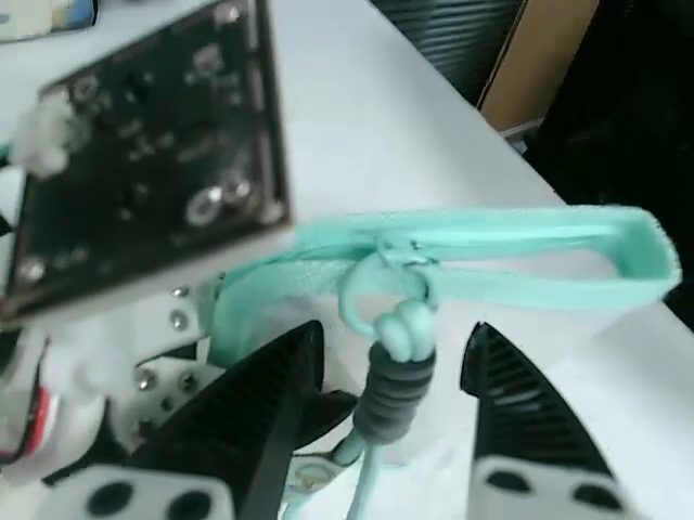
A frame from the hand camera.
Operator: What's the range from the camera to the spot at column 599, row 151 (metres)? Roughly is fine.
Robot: Looks like 0.53 m.
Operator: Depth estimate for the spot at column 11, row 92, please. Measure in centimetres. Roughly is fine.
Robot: 37 cm or so.
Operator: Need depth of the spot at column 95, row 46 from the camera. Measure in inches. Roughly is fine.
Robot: About 17 in.
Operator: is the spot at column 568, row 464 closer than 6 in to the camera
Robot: yes
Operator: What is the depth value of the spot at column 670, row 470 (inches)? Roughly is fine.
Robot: I'd say 14 in.
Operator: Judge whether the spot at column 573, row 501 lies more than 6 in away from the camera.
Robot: no
